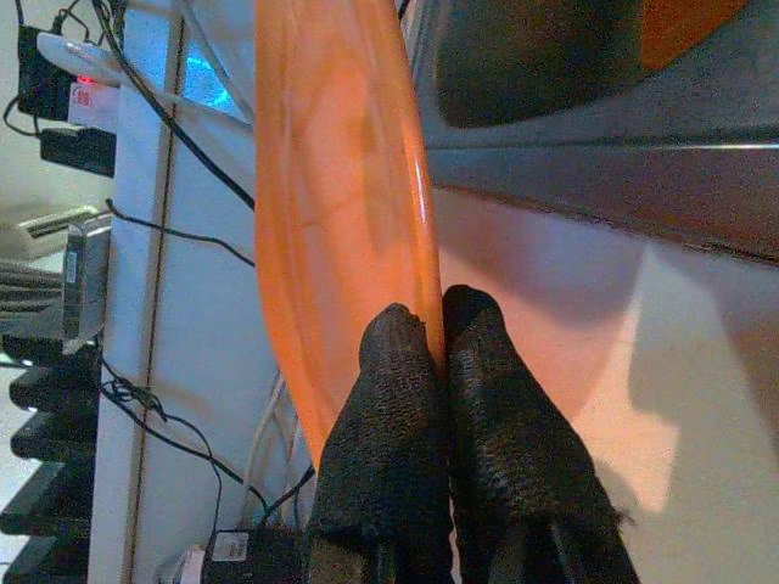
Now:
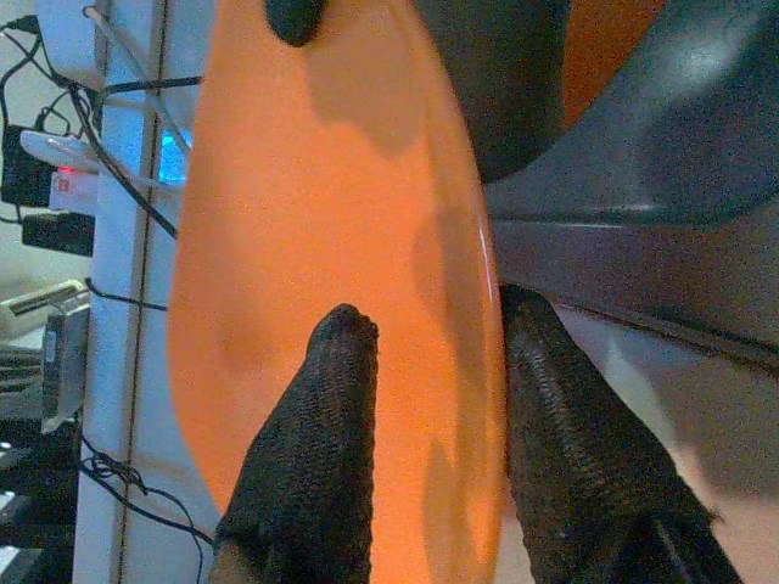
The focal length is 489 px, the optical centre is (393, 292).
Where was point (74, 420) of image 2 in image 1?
[94, 343]
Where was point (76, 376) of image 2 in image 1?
[96, 299]
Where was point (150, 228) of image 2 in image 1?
[174, 148]
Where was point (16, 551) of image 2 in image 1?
[39, 464]
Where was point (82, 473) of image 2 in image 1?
[102, 396]
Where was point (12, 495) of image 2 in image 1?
[35, 411]
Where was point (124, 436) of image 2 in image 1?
[144, 362]
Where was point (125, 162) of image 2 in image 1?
[149, 74]
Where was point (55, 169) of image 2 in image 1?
[74, 79]
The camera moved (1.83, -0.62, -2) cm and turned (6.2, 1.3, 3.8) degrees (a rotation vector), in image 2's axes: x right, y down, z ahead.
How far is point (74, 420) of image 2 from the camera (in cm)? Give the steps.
In image 1: (94, 343)
Lens distortion: small
Corrected for the turn = (94, 343) rotated by (-6.2, -1.3, -3.8) degrees = (78, 419)
Disparity in x = 78 - 74 = 4 px, too small to triangulate
Depth ≈ 47.4 cm
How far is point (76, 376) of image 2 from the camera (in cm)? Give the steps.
In image 1: (96, 299)
Lens distortion: small
Corrected for the turn = (96, 299) rotated by (-6.2, -1.3, -3.8) degrees = (81, 373)
Disparity in x = 81 - 76 = 5 px, too small to triangulate
Depth ≈ 45.3 cm
